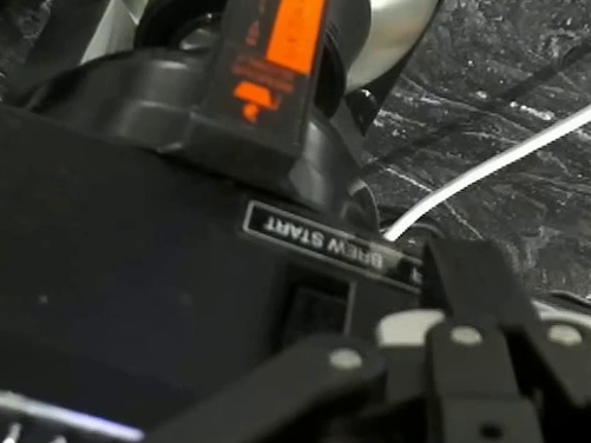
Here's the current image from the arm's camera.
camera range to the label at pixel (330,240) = 18.6 cm
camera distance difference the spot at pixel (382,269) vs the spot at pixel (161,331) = 2.9 cm
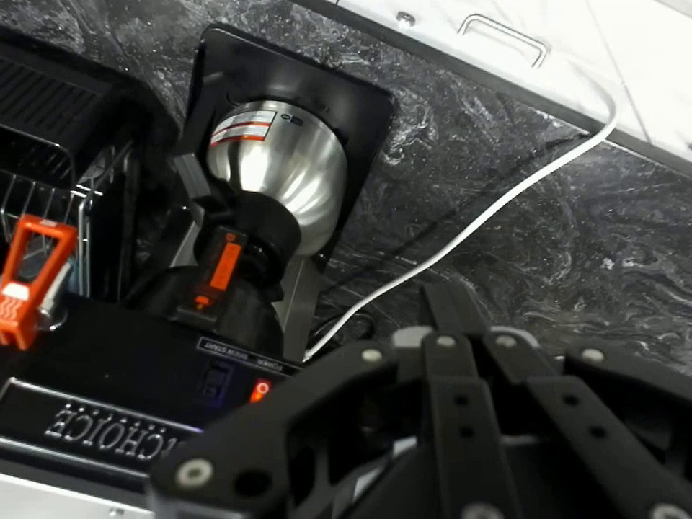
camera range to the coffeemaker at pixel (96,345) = 30.3 cm
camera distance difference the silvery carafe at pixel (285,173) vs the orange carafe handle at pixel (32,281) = 26.0 cm
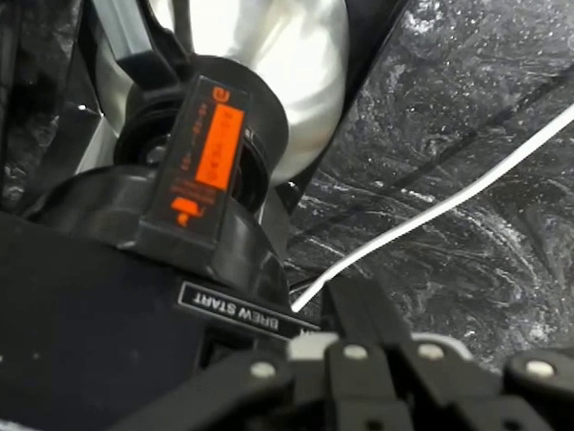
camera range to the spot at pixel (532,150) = 53.7 cm
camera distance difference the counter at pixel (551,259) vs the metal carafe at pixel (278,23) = 27.2 cm
